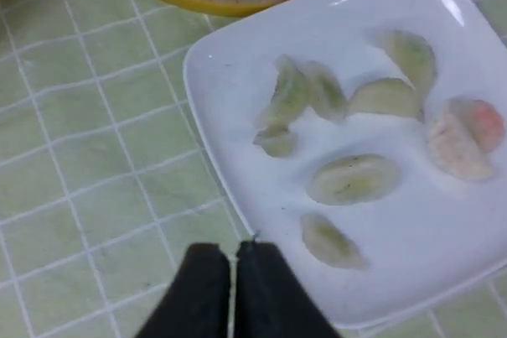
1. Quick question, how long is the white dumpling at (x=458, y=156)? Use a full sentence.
In real life, the white dumpling at (x=458, y=156) is about 1.9 inches long.
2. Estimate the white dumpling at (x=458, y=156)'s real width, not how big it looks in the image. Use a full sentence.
The width across the white dumpling at (x=458, y=156) works out to 1.2 inches.
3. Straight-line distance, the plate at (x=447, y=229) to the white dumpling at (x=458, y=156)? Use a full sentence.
The direct distance between the plate at (x=447, y=229) and the white dumpling at (x=458, y=156) works out to 2.0 inches.
